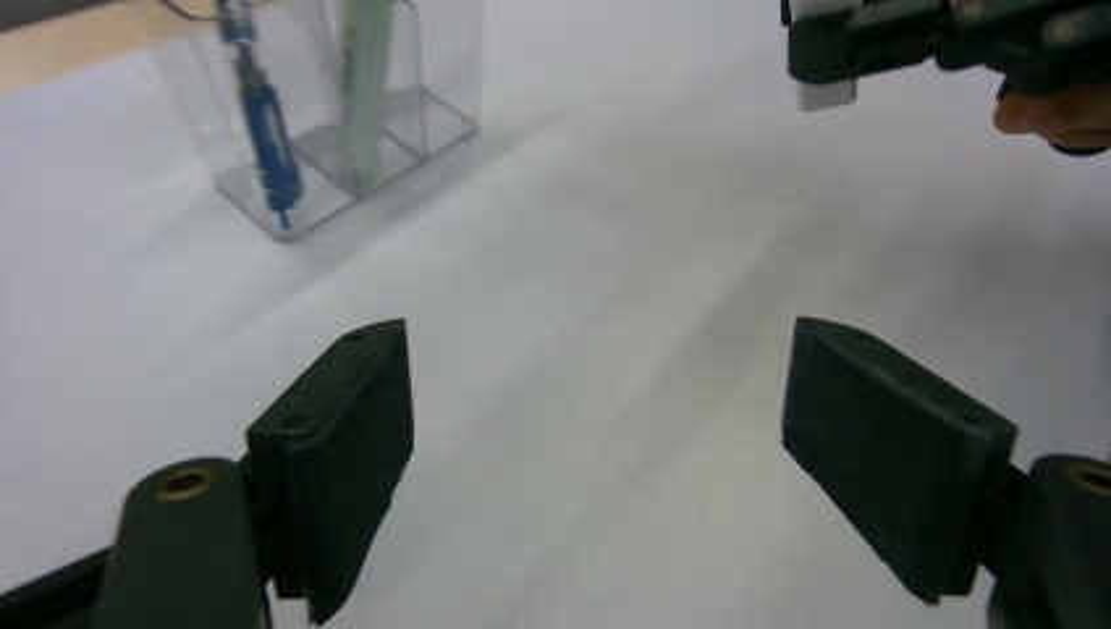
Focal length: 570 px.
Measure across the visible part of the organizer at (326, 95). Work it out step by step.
Physical span ≈ 13.2 cm
Opposite edges: (187, 120), (475, 120)
Span in the image = 475 - 187 = 288 px
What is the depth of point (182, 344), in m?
0.218
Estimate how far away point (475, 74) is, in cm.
28.1
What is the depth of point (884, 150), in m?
0.351
